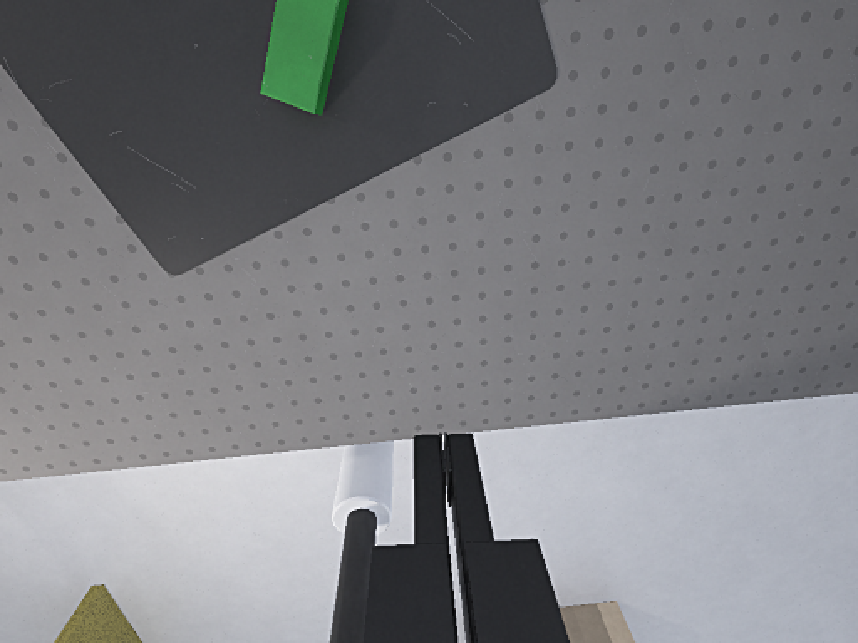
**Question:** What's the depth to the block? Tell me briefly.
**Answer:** Approximately 350 mm.

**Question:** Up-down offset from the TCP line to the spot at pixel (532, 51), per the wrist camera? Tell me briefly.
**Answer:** Should be 183 mm up.

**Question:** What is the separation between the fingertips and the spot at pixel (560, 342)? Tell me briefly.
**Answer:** My estimate: 415 mm.

